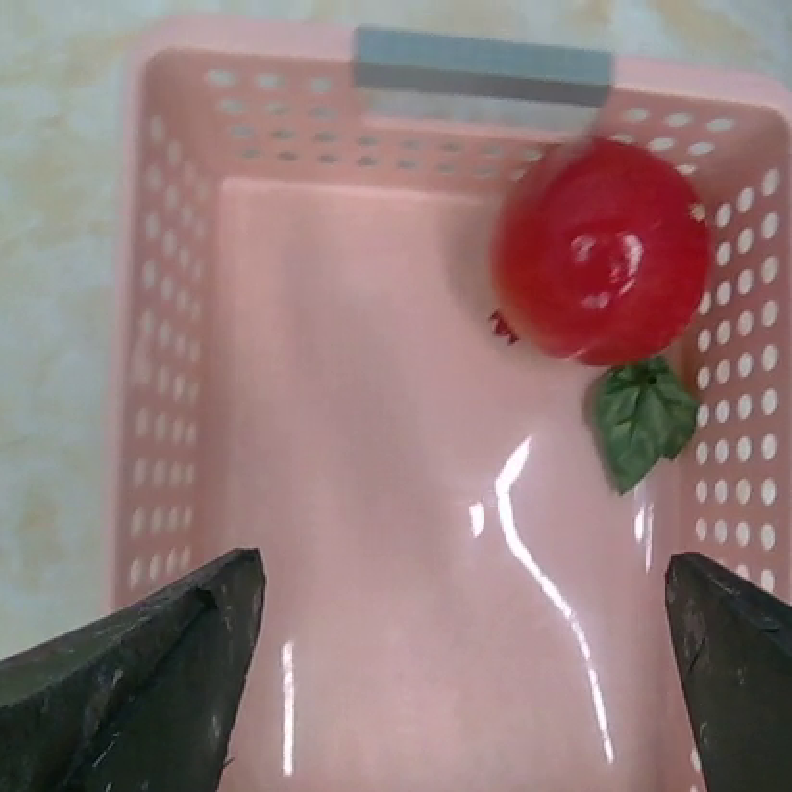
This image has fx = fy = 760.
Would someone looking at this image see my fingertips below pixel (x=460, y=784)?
no

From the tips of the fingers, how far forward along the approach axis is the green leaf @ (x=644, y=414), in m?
0.135 m

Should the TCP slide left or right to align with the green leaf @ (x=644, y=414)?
right

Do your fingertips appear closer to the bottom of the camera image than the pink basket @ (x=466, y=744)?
no

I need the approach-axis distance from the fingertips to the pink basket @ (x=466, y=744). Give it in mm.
28 mm

